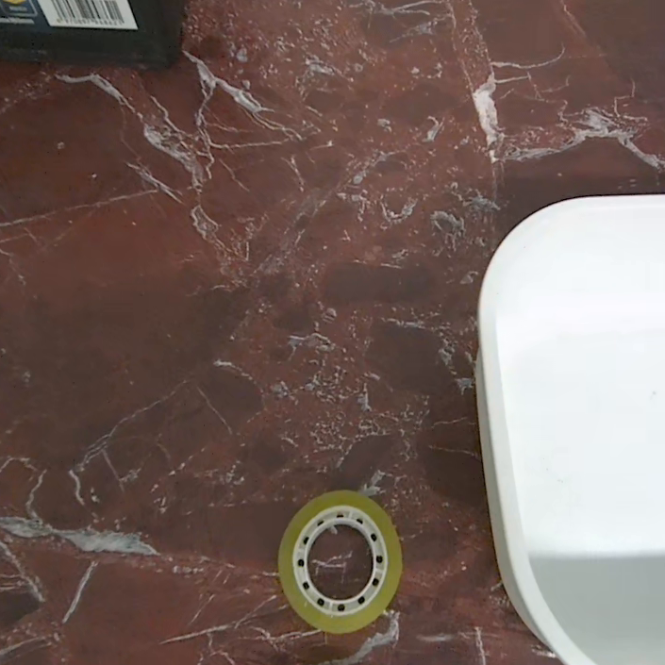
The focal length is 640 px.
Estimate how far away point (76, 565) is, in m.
0.25
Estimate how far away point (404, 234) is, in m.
0.31
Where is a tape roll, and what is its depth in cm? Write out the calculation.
Location: (340, 614)
Opposite edges: (292, 606), (388, 517)
Apparent span = sqrt((388 - 292)**2 + (606 - 517)**2) = 131 px
True span ~ 4.6 cm
Distance from the camera = focal length * true span / apparent span = 640 * 4.6 / 131 = 22.5 cm
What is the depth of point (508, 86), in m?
0.34
